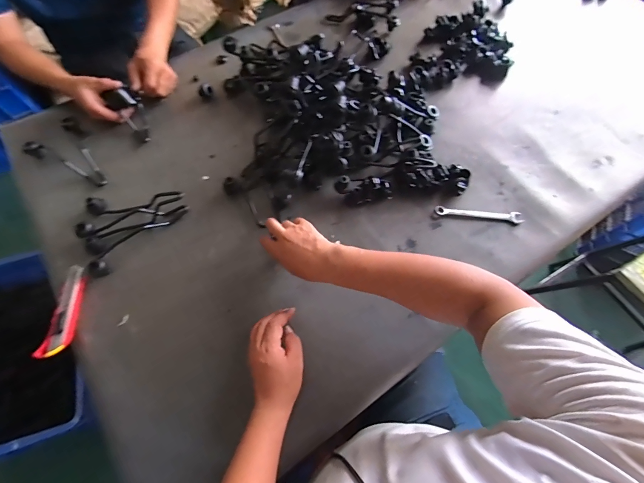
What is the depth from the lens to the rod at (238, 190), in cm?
62.6
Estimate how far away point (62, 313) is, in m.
0.525
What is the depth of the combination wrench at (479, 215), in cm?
65.0
